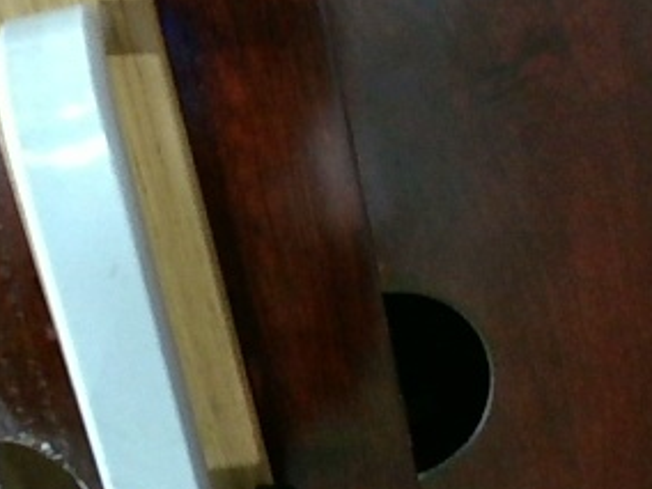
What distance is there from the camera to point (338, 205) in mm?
160

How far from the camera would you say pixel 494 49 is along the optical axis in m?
0.17

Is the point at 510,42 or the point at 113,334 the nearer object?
the point at 113,334

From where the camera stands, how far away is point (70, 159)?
0.12m

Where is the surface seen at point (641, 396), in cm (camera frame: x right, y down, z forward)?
(6.6, 3.2, 19.4)

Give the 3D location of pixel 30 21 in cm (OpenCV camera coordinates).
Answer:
(-4.2, -3.1, 12.1)

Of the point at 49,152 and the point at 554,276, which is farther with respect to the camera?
the point at 554,276

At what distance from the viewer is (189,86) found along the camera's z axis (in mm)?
153

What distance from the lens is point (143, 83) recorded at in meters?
0.14

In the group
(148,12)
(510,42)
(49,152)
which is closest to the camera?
(49,152)

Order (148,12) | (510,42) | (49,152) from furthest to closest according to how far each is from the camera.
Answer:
(510,42) > (148,12) > (49,152)

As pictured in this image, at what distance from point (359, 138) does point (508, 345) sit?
5.4 cm

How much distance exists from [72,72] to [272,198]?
50mm

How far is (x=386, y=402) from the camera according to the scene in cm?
16.9

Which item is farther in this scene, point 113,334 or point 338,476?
point 338,476

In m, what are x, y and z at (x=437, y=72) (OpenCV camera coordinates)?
(0.021, -0.033, 0.169)

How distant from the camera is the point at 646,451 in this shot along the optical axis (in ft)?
0.65

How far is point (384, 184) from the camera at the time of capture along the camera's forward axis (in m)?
0.17

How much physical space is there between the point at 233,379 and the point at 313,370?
19 millimetres

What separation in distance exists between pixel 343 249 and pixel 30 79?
6.6cm

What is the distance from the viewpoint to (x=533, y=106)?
17.4 cm

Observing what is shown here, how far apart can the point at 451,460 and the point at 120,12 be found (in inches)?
4.52
